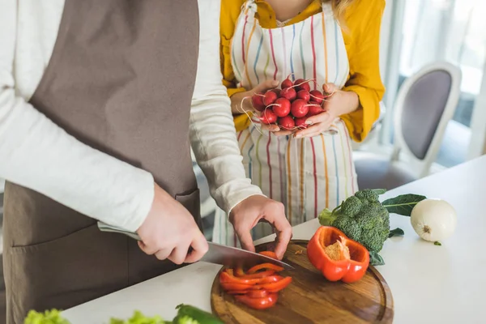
**Question:** For this image, determine the depth of the kitchen knife at (216, 253).
**Answer:** 1.20 meters

**Question:** When you look at this picture and think about how far things are from the camera, which would you say is nearer, point (319, 142) or the white onion at (433, 219)?
**Answer:** The white onion at (433, 219)

**Question:** depth check: the sliced red pepper at (340, 266) beyond point (313, 71)?
**Answer:** No

**Question:** Please tell me the depth of point (83, 162) as seen from the camera.
**Answer:** 1.07 meters

**Question:** What is the direct line distance between the white onion at (433, 219) and the sliced red pepper at (340, 266)?
**Answer:** 0.23 meters

**Question:** In this picture, how far from the camera is point (313, 259)?
**Answer:** 1.25 meters

